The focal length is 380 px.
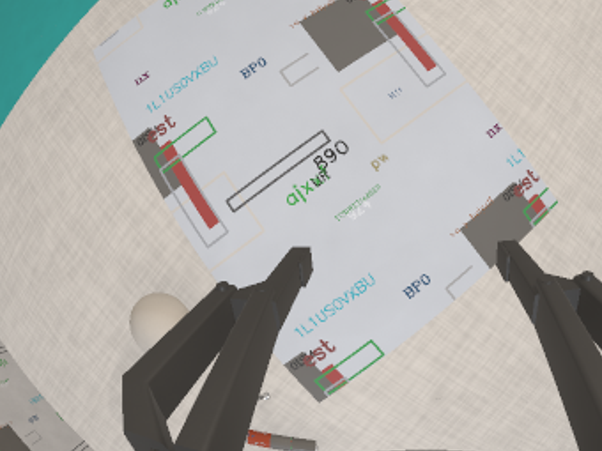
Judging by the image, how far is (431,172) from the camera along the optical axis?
0.227m

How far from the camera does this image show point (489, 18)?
0.728ft

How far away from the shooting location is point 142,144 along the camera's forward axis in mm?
245

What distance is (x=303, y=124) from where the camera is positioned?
234 millimetres

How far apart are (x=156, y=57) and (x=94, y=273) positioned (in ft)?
0.512

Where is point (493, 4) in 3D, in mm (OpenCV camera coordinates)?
(137, -162, 221)

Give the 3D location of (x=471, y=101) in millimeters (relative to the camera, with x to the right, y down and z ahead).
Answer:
(112, -81, 224)

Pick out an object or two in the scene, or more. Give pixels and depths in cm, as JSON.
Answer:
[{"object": "battery", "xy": [282, 443], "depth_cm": 22.8}, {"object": "ball", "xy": [154, 319], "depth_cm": 20.6}]

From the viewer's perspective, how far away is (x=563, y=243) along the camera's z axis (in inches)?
8.61

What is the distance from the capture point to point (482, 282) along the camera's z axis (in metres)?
0.225

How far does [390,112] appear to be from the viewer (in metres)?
0.229

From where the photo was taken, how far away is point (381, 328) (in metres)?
0.231
